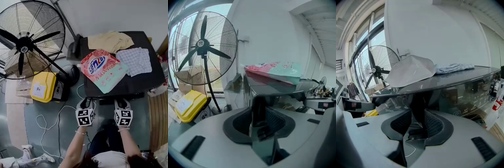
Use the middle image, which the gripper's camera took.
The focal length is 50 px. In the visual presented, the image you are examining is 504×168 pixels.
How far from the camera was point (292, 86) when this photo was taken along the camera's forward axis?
11.6 centimetres

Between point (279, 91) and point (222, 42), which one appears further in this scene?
point (222, 42)

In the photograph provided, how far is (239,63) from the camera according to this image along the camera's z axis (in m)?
0.70

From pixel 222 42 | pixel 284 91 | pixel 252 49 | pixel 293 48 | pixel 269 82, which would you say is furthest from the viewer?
pixel 293 48

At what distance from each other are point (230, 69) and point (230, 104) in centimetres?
70.7

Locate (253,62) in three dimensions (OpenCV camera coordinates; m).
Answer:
(0.014, -0.332, 0.741)

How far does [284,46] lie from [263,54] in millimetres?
474

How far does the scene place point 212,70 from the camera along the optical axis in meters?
0.47

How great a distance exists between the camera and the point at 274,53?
28.51 inches

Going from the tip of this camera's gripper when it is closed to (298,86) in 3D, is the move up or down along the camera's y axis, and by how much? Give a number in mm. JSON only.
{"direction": "up", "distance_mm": 43}

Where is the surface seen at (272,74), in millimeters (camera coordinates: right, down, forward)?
(65, -31, 148)

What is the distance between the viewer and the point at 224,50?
47.0cm

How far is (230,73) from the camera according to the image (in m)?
0.71

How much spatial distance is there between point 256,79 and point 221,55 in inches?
21.05

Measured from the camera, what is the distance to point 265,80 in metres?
0.14

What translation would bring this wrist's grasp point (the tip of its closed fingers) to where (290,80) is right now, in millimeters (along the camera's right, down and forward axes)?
(96, -62, 14)

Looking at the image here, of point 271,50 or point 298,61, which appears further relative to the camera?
point 298,61

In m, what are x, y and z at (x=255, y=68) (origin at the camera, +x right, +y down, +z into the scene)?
(0.012, -0.064, 0.201)

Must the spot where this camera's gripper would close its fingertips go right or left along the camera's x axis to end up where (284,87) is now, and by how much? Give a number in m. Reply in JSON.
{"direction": "right", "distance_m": 0.067}

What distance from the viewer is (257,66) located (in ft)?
0.65

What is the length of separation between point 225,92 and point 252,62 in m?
0.68

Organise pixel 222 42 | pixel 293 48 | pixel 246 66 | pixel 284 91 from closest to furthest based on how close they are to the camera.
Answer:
pixel 284 91 → pixel 246 66 → pixel 222 42 → pixel 293 48

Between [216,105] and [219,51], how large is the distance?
751 mm

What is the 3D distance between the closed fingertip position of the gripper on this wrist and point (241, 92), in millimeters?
604

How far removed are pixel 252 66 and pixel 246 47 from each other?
60.0cm

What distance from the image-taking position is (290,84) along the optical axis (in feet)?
0.43

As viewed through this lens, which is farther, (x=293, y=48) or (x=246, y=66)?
(x=293, y=48)
